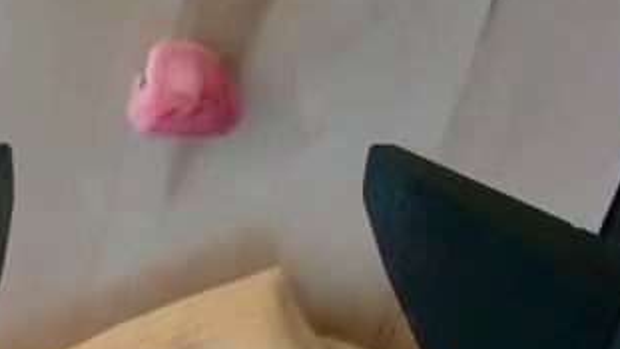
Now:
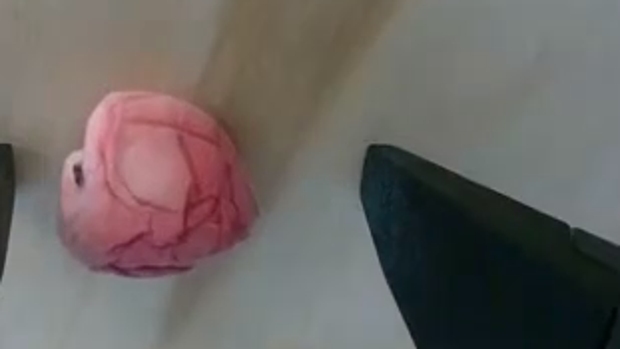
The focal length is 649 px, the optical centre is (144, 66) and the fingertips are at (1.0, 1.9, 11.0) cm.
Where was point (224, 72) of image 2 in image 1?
[192, 17]
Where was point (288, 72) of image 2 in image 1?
[231, 19]
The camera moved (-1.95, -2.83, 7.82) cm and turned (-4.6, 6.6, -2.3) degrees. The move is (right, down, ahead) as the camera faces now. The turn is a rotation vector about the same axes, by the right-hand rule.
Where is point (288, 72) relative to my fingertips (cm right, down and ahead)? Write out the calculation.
In image 1: (231, 19)
Lens distortion: small
Corrected for the turn = (231, 19) rotated by (4.6, -6.6, 2.3) degrees = (159, -31)
Shift in x = 159 - 288 = -129 px
Pixels from centre = 159 - 144 = 15 px
Depth = (focal length * move right - pixels from centre * move ahead) / shift = (649 * (-1.95) - 15 * 7.82) / (-129) = (-1265.55 - 117.3) / (-129) = -1382.85 / (-129) = 10.7 cm
Right of the camera = (x - centre x) * depth / focal length = (288 - 144) * 10.7 / 649 = 2.4 cm
Down from the camera = (y - centre y) * depth / focal length = (72 - 66) * 10.7 / 649 = 0.1 cm
Offset = (right, down, depth) - fingertips = (2.4, 0.1, 10.7) - (1.0, 1.9, 11.0) = (1.4, -1.8, -0.3) cm
If I closed now, would that point be between the fingertips? maybe
